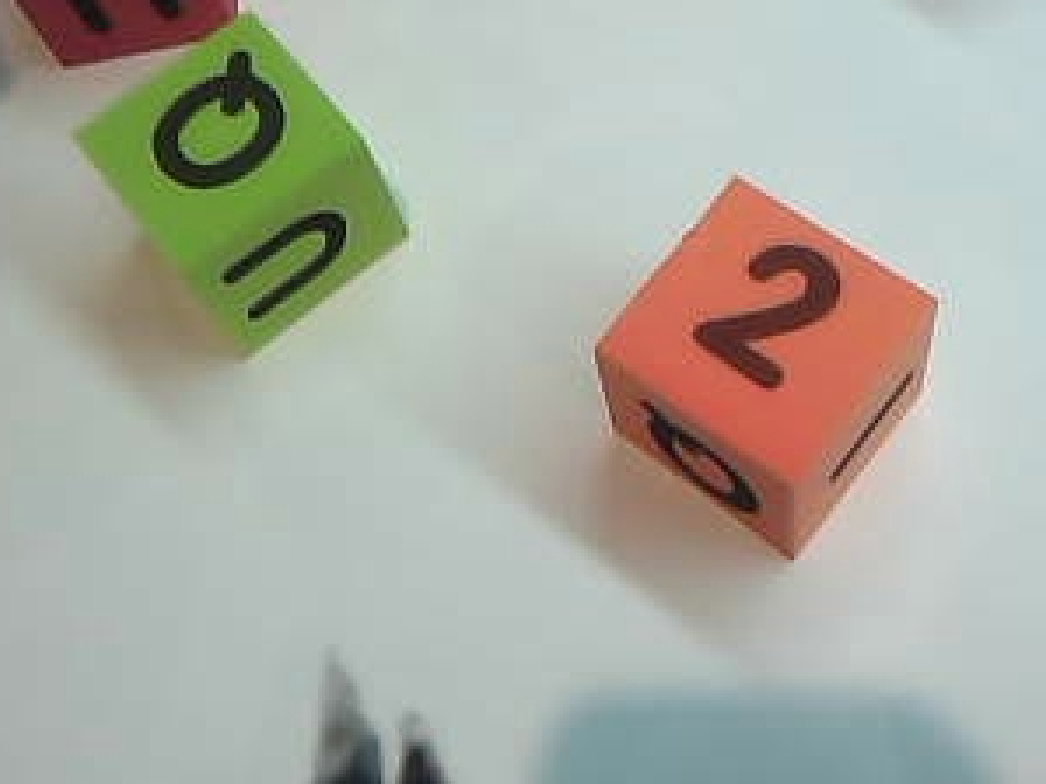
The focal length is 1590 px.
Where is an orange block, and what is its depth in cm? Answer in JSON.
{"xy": [767, 358], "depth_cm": 32.1}
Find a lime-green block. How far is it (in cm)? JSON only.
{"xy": [239, 166], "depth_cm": 36.2}
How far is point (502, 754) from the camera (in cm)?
33.9
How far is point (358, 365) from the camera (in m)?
0.388
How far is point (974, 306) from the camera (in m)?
0.374
